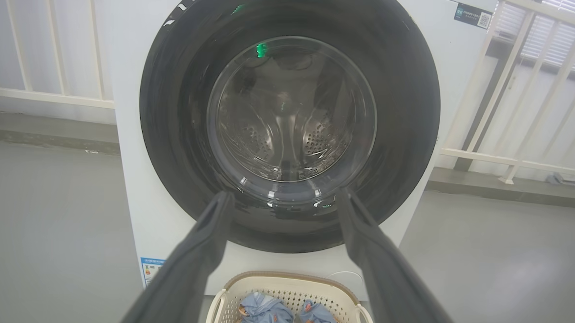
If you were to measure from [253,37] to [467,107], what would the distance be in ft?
4.363

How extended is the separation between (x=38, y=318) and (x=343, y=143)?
73.0cm

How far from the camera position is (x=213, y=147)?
1.427 feet

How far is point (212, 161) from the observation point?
437 millimetres

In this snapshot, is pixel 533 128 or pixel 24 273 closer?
pixel 24 273

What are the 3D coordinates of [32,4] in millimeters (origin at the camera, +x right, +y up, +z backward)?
(-1024, 629, -879)

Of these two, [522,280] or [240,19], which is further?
[522,280]

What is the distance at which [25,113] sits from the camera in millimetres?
1136

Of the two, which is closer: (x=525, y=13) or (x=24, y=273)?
(x=24, y=273)

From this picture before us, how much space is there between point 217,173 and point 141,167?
133 mm

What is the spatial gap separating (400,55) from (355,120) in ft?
0.419

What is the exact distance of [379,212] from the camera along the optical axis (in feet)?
1.467

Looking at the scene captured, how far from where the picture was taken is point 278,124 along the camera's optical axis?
458mm

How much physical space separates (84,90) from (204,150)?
1054mm

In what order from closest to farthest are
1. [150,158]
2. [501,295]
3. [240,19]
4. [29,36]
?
[240,19] < [150,158] < [501,295] < [29,36]

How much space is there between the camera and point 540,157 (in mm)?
1198

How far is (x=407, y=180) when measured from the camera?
417mm

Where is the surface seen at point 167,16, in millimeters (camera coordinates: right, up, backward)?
(-171, 207, -331)

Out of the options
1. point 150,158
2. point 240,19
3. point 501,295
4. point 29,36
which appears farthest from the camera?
point 29,36

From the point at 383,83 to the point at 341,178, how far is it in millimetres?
194

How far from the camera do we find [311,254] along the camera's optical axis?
0.545 metres

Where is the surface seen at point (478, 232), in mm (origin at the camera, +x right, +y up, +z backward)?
(826, -309, -1028)

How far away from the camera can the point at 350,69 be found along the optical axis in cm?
37.1
